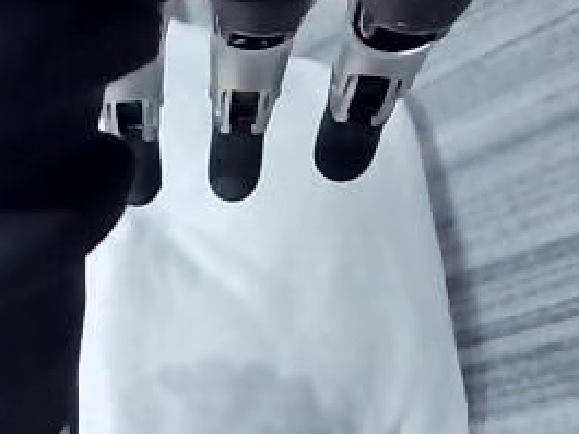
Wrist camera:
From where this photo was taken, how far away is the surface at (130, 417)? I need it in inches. 13.9in.
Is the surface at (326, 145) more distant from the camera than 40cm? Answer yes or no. No.
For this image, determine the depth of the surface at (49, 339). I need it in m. 0.057m.
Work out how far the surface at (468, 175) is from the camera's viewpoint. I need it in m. 0.654m.
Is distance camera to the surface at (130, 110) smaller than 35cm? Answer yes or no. Yes.
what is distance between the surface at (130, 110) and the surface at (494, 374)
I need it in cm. 51.1cm.
